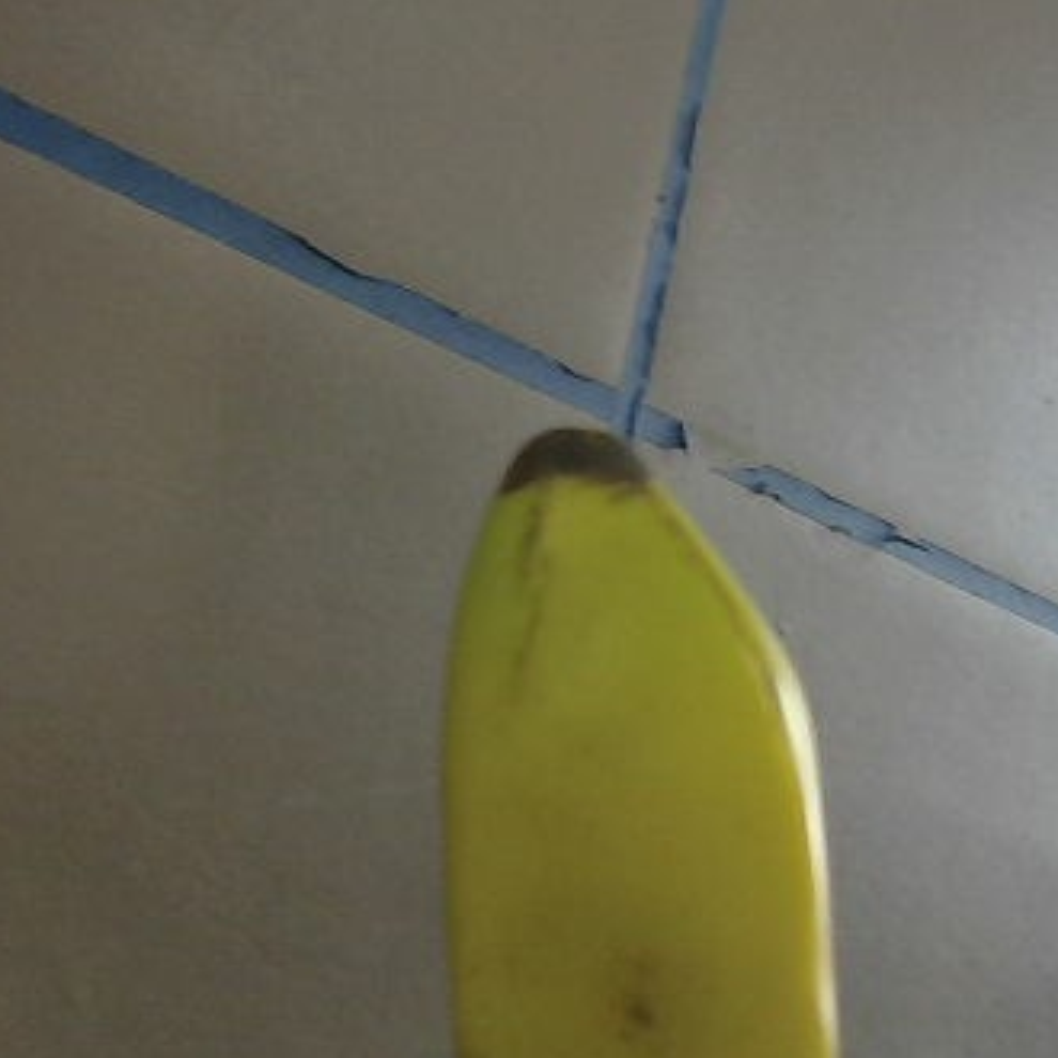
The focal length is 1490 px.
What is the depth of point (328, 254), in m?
0.361
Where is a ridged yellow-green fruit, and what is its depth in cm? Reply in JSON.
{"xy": [633, 803], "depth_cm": 11.4}
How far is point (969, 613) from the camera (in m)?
0.519
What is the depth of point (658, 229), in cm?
43.1
